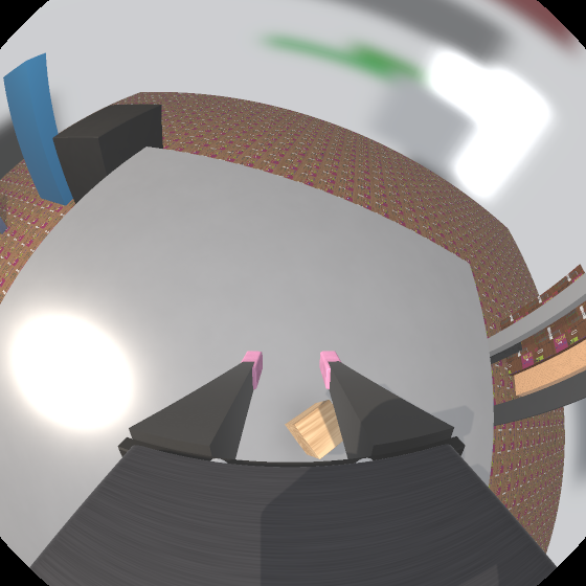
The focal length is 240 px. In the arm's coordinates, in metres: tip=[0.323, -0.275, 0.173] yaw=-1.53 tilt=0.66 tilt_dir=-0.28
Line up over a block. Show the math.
Block: at (316, 429)
Where the gripper would land if lowered straight down: (268, 384)
Offset right in the image ≈ 0.037 m
Offset up in the image ≈ -0.048 m
Image right, in the arm's axes = (cos(yaw), sin(yaw)) = (cos(-1.53), sin(-1.53)) = (0.041, -0.999)
Image up, in the arm's axes = (-sin(yaw), cos(yaw)) = (0.999, 0.041)
Move = offset right × image right + offset up × image up = 0.037 × (0.041, -0.999) + (-0.048) × (0.999, 0.041) = (-0.046, -0.039) m
Goal = tip + move = (0.323, -0.275) + (-0.046, -0.039) = (0.277, -0.314) m
Length of the move = √((-0.046)² + (-0.039)²) = 0.060 m
Lined up before moving (within 0.02 m)? 0.060 ≥ 0.02, so no
